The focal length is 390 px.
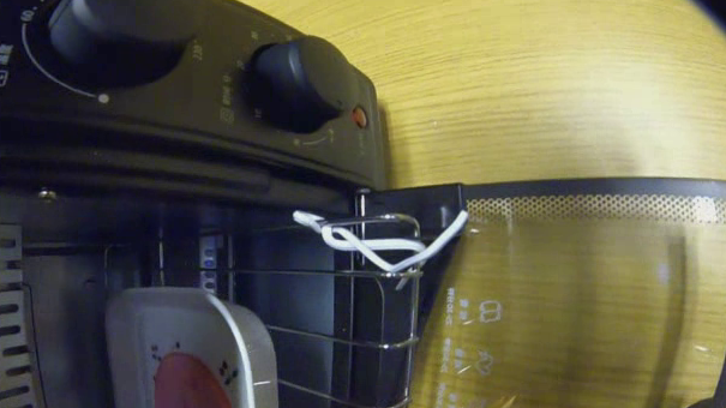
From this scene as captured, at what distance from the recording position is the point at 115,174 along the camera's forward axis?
0.08m

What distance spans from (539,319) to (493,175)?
0.242 feet

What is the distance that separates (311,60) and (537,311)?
13.9 centimetres

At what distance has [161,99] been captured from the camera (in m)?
0.09

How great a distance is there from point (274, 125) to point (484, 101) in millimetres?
111

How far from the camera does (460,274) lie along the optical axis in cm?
17.4

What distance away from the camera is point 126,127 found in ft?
0.26

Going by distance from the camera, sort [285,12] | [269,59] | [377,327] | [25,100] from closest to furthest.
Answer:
1. [25,100]
2. [269,59]
3. [377,327]
4. [285,12]

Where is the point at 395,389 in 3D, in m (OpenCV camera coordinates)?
(0.015, 0.078, 0.132)

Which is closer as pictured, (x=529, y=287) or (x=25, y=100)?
(x=25, y=100)

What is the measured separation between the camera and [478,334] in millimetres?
164

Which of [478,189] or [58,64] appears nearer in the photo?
[58,64]

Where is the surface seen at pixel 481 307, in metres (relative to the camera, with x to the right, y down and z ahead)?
(0.055, 0.049, 0.166)

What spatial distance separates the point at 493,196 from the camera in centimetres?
17.2

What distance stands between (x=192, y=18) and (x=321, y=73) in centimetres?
4.5

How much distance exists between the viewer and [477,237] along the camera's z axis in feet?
0.57

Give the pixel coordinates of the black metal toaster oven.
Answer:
(154, 249)

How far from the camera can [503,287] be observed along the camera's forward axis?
163 mm
